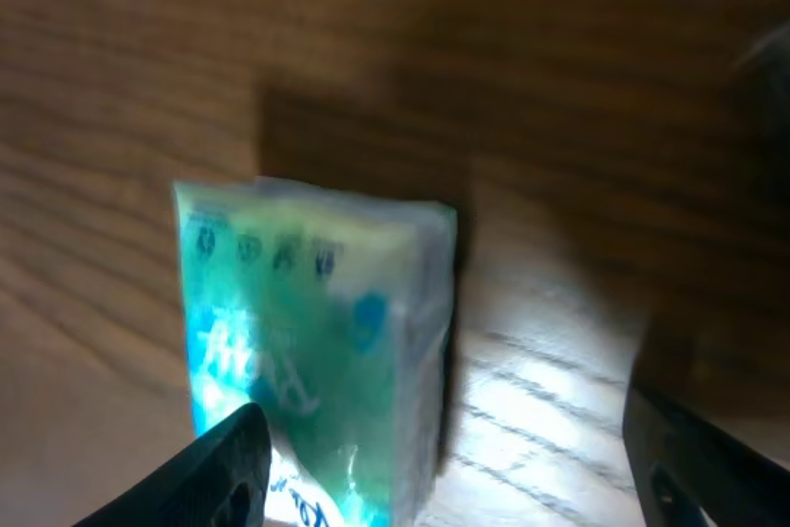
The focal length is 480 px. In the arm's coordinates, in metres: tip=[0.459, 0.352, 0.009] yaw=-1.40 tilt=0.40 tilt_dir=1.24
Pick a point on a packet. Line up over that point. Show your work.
Packet: at (318, 275)
Going straight down, the gripper lands at: (432, 435)
Error right in the picture: about -0.014 m
Error up in the picture: about 0.036 m
Picture right, in the arm's axes = (cos(yaw), sin(yaw)) = (cos(-1.40), sin(-1.40)) = (0.170, -0.985)
Picture up, in the arm's axes = (-sin(yaw), cos(yaw)) = (0.985, 0.170)
Move = error right * picture right + error up * picture up = -0.014 * (0.170, -0.985) + 0.036 * (0.985, 0.170) = (0.033, 0.020) m
New position = tip + move = (0.459, 0.352) + (0.033, 0.020) = (0.492, 0.372) m
Distance to move = sqrt(0.033^2 + 0.020^2) = 0.039 m
Lined up already (within 0.02 m)? 0.039 >= 0.02, so no
